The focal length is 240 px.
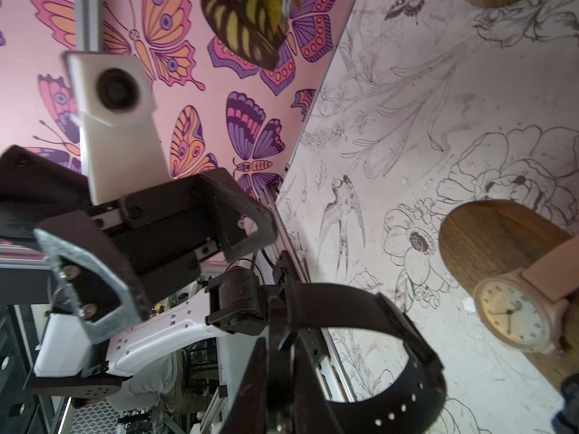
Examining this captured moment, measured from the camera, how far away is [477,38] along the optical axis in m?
0.23

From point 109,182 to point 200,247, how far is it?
0.07m

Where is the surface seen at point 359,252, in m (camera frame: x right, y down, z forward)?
(0.092, 0.043, 0.330)

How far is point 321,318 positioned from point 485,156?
22.3 cm

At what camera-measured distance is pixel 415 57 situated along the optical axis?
0.944 ft

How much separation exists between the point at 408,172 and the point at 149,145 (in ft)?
0.84

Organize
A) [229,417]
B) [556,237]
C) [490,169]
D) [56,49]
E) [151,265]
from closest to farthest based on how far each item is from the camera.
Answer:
1. [229,417]
2. [556,237]
3. [151,265]
4. [490,169]
5. [56,49]

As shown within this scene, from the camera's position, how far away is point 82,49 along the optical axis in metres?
0.37

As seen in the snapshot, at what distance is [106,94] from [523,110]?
292 mm

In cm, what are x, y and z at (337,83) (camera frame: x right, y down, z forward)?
(8.1, -21.2, 41.7)

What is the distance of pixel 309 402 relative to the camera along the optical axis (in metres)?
0.07

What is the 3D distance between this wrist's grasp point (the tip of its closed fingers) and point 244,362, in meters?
0.63

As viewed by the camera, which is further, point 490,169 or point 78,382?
point 78,382

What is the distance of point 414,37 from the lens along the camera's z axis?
292 mm

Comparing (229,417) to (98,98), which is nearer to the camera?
(229,417)

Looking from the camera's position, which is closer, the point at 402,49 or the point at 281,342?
the point at 281,342

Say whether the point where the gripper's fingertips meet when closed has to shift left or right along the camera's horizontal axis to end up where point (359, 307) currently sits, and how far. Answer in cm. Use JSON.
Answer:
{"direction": "right", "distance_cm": 2.7}

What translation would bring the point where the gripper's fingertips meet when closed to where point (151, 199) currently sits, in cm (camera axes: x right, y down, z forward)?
(-8.5, -5.9, 5.7)

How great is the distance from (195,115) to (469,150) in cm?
47.7

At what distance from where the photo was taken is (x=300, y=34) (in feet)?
1.57

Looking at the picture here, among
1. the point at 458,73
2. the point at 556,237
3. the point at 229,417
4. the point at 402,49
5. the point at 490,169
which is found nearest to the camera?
the point at 229,417

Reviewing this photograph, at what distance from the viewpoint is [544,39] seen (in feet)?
0.63

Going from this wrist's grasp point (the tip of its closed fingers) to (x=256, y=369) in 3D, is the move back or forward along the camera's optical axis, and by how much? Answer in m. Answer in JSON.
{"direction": "back", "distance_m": 0.019}

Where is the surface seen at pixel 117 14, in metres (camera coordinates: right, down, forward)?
(-0.281, -0.308, 0.379)

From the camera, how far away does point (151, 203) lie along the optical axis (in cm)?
15.3

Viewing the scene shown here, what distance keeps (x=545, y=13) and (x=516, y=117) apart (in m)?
0.07

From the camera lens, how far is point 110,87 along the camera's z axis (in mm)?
132
